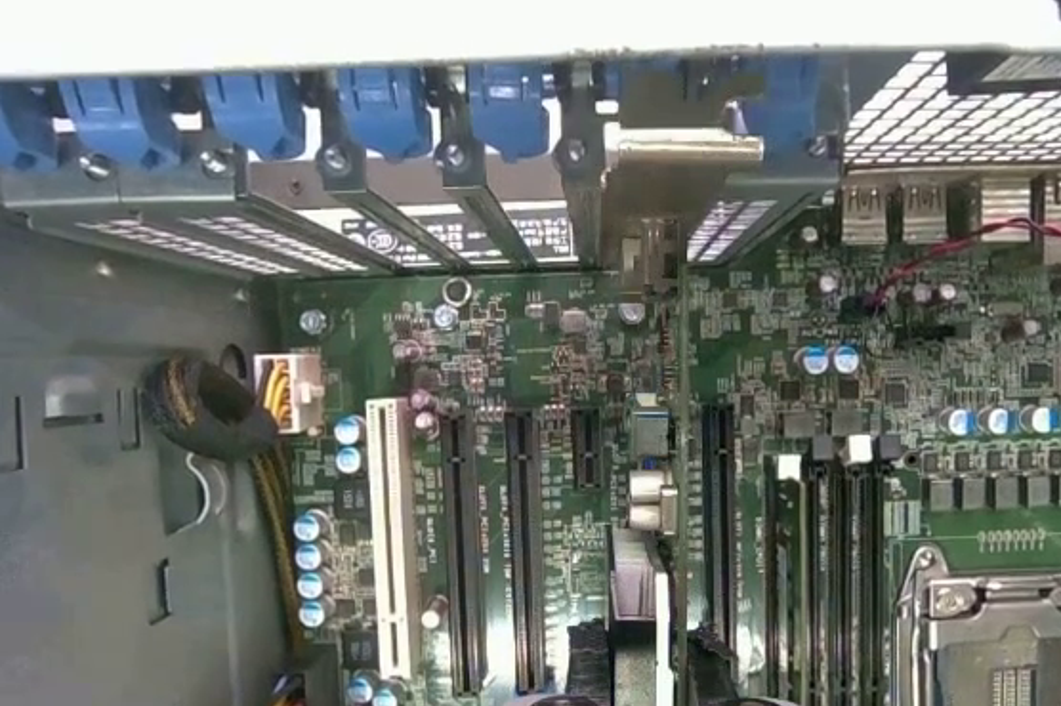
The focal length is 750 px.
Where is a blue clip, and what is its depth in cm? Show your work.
Position in the image: (250, 115)
Edge pixels: (211, 119), (304, 114)
Apparent span = sqrt((304 - 211)^2 + (119 - 114)^2) = 93 px
Actual span: about 1.4 cm
Depth = focal length * actual span / apparent span = 750 * 1.4 / 93 = 11.3 cm
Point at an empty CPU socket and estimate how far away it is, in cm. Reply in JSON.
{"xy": [1010, 657], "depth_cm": 24.1}
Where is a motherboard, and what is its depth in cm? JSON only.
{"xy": [955, 332], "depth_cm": 22.5}
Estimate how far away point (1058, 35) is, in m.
0.086
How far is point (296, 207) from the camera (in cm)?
14.5
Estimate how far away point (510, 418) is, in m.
0.236
